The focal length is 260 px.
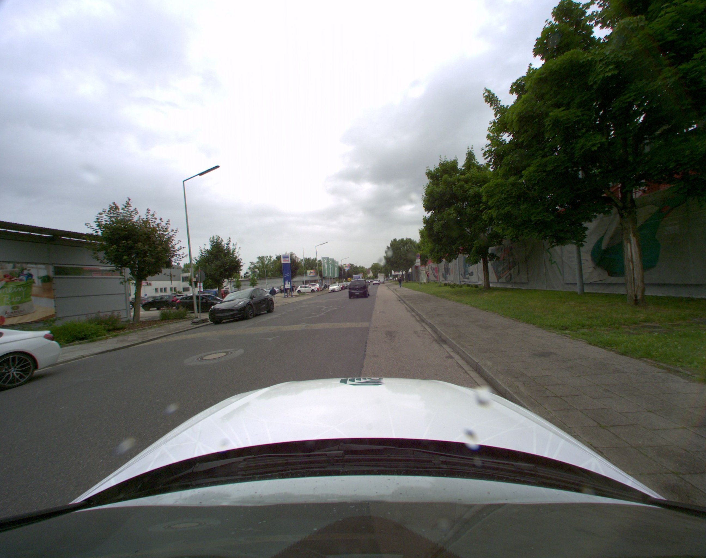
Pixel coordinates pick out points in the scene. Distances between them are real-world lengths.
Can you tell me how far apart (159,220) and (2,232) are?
5726 millimetres

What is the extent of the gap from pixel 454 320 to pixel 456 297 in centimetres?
658

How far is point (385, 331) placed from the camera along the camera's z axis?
7610mm

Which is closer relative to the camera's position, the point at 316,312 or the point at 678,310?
the point at 678,310

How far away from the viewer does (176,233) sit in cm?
1514

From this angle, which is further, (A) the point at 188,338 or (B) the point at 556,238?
(A) the point at 188,338

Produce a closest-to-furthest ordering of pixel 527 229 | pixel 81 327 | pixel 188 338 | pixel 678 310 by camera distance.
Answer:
pixel 678 310 → pixel 527 229 → pixel 188 338 → pixel 81 327

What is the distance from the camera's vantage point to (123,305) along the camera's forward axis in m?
16.9

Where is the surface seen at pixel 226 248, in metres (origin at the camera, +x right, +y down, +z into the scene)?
(-12.49, -2.75, 25.02)

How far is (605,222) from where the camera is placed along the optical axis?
34.0 ft

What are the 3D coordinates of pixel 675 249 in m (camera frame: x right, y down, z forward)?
(9.63, -0.82, 8.02)

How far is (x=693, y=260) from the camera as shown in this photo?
24.8 ft

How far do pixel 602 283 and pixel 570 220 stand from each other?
4.74 metres

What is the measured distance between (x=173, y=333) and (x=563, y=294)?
55.0 feet

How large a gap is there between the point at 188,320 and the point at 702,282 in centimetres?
2159

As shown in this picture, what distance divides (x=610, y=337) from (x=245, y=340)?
8.21m

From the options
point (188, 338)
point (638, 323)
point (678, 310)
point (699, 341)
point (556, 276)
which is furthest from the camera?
point (556, 276)

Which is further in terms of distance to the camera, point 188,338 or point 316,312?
point 316,312

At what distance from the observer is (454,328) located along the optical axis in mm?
7049

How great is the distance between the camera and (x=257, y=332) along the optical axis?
8.76 metres

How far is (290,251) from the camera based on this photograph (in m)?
42.5

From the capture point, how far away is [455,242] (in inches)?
660

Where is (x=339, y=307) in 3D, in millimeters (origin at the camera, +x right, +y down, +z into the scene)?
(-1075, 1714, 15361)
